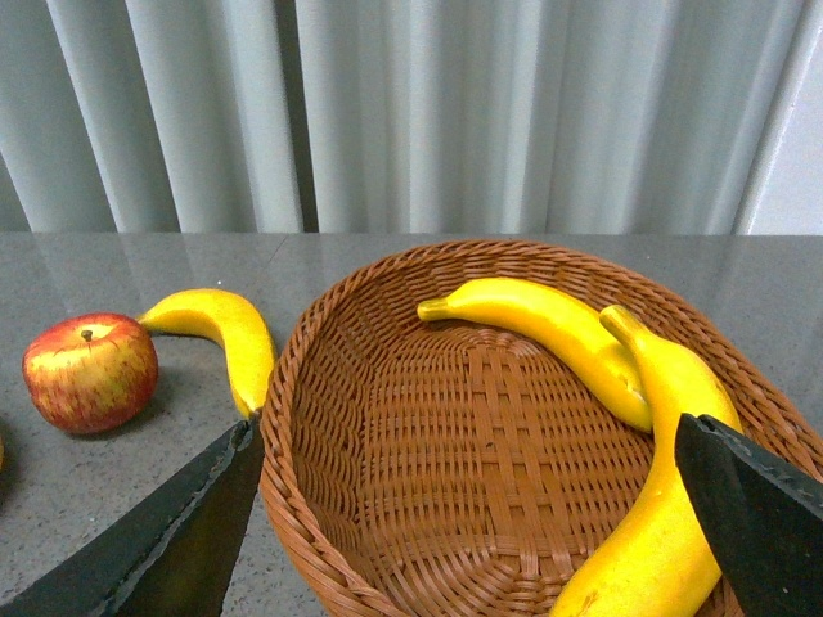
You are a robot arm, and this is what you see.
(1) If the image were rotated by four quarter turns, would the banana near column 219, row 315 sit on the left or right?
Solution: Left.
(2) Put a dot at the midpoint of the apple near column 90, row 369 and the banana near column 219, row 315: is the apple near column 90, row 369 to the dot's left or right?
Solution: Left.
